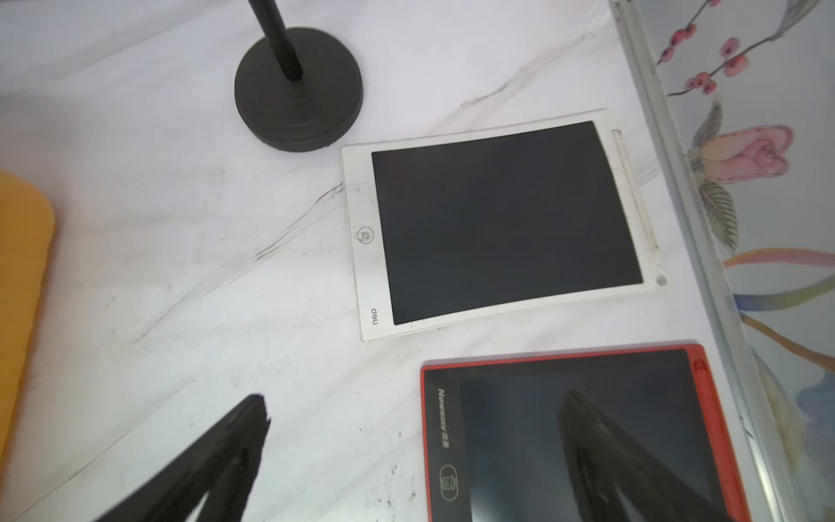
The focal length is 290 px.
So to get the red tablet @ column 579, row 429 to the white tablet @ column 497, row 222, are we moving it closer to the camera or farther from the camera?
Answer:
farther
In this wrist-camera image, is the microphone stand @ column 298, row 91 farther from the camera than the red tablet @ column 579, row 429 or closer to it?
Answer:
farther
which way do i move the gripper sideways to line up with the red tablet @ column 579, row 429?
Answer:
right
In the wrist camera image, does the red tablet @ column 579, row 429 need to be moved right or left to be at the microphone stand @ column 298, row 91?
Answer:
left
Along the horizontal axis, is the white tablet @ column 497, row 222 right of the end effector?
Answer:
yes
In the camera frame, which vertical direction should the end effector take to reach the microphone stand @ column 298, row 91: down or up?
Answer:
up
